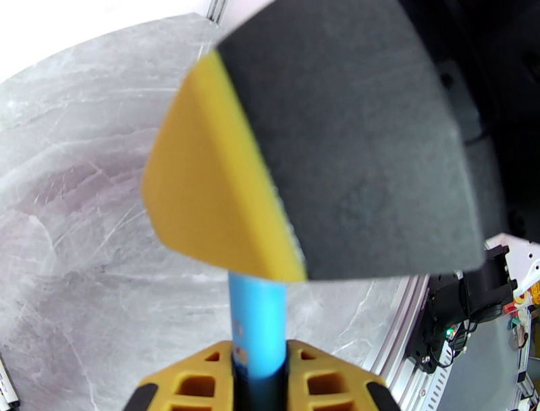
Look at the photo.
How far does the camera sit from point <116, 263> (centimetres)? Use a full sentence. Point <116, 263> sits 24.2 cm from the camera.
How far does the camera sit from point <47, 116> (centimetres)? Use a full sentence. Point <47, 116> sits 28.4 cm from the camera.
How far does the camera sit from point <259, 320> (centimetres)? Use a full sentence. Point <259, 320> sits 6.6 cm from the camera.
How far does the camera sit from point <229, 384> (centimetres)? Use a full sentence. Point <229, 384> sits 6.2 cm from the camera.
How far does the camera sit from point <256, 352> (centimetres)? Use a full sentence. Point <256, 352> sits 6.7 cm from the camera.
